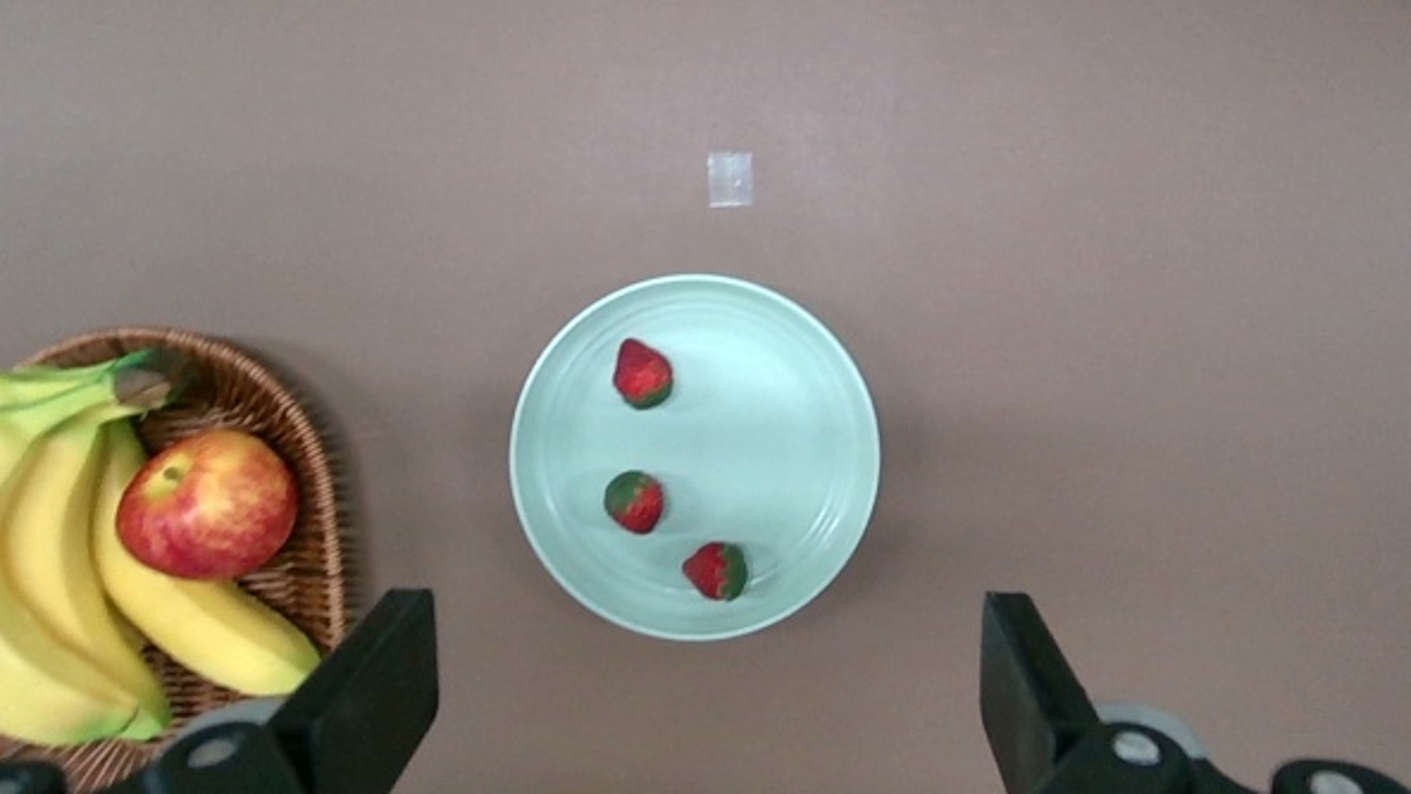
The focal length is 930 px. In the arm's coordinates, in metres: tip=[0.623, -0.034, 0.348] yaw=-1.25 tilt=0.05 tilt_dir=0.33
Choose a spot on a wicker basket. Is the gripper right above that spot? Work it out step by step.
Wicker basket: at (234, 394)
Where the gripper would land: (753, 350)
Offset right in the image ≈ -0.283 m
Offset up in the image ≈ -0.018 m
Image right, in the arm's axes = (cos(yaw), sin(yaw)) = (cos(-1.25), sin(-1.25)) = (0.315, -0.949)
Image up, in the arm's axes = (-sin(yaw), cos(yaw)) = (0.949, 0.315)
Move = offset right × image right + offset up × image up = -0.283 × (0.315, -0.949) + (-0.018) × (0.949, 0.315) = (-0.106, 0.263) m
Goal = tip + move = (0.623, -0.034) + (-0.106, 0.263) = (0.517, 0.229) m
Length of the move = √((-0.106)² + 0.263²) = 0.284 m
Lined up (within 0.02 m)? 0.284 ≥ 0.02, so no
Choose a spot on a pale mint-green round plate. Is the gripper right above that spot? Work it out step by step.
Pale mint-green round plate: at (759, 444)
Where the gripper would land: (753, 350)
Offset right in the image ≈ 0.003 m
Offset up in the image ≈ -0.052 m
Image right, in the arm's axes = (cos(yaw), sin(yaw)) = (cos(-1.25), sin(-1.25)) = (0.315, -0.949)
Image up, in the arm's axes = (-sin(yaw), cos(yaw)) = (0.949, 0.315)
Move = offset right × image right + offset up × image up = 0.003 × (0.315, -0.949) + (-0.052) × (0.949, 0.315) = (-0.048, -0.019) m
Goal = tip + move = (0.623, -0.034) + (-0.048, -0.019) = (0.575, -0.053) m
Length of the move = √((-0.048)² + (-0.019)²) = 0.052 m
Lined up (within 0.02 m)? 0.052 ≥ 0.02, so no
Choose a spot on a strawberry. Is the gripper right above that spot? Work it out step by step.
Strawberry: at (718, 568)
Where the gripper would land: (753, 350)
Offset right in the image ≈ -0.020 m
Offset up in the image ≈ -0.114 m
Image right, in the arm's axes = (cos(yaw), sin(yaw)) = (cos(-1.25), sin(-1.25)) = (0.315, -0.949)
Image up, in the arm's axes = (-sin(yaw), cos(yaw)) = (0.949, 0.315)
Move = offset right × image right + offset up × image up = -0.020 × (0.315, -0.949) + (-0.114) × (0.949, 0.315) = (-0.114, -0.017) m
Goal = tip + move = (0.623, -0.034) + (-0.114, -0.017) = (0.509, -0.051) m
Length of the move = √((-0.114)² + (-0.017)²) = 0.115 m
Lined up (within 0.02 m)? 0.115 ≥ 0.02, so no
